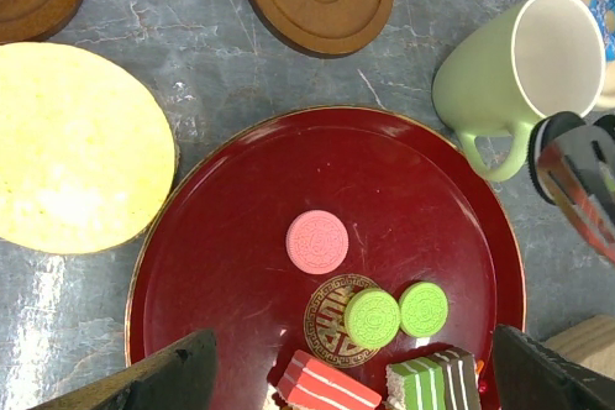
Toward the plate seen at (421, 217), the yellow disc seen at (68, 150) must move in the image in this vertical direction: down.
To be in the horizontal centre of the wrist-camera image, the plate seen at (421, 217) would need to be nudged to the left.
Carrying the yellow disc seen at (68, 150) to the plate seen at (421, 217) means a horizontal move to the right in the frame.
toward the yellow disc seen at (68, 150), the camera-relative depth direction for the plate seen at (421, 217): closer
